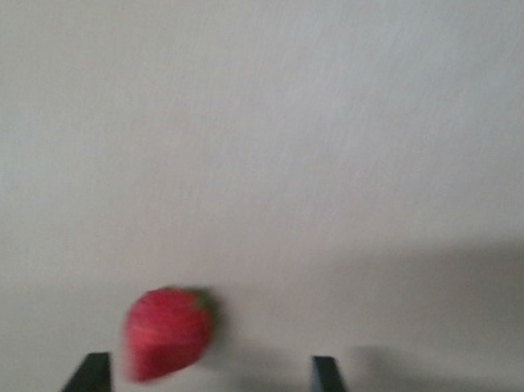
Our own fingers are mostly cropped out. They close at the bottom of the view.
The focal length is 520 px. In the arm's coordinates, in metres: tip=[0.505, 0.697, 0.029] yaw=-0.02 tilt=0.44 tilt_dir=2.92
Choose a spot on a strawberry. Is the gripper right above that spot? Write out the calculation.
Strawberry: at (169, 326)
Going straight down, the gripper lands at: (257, 345)
Gap right in the image ~ -0.024 m
Gap up in the image ~ 0.012 m
Image right, in the arm's axes = (cos(yaw), sin(yaw)) = (cos(-0.02), sin(-0.02)) = (1.000, -0.020)
Image up, in the arm's axes = (-sin(yaw), cos(yaw)) = (0.020, 1.000)
Move = gap right * image right + gap up * image up = -0.024 * (1.000, -0.020) + 0.012 * (0.020, 1.000) = (-0.024, 0.012) m
New position = tip + move = (0.505, 0.697) + (-0.024, 0.012) = (0.481, 0.709) m
Distance to move = sqrt((-0.024)**2 + 0.012**2) = 0.027 m
Lined up (within 0.02 m)? 0.027 >= 0.02, so no
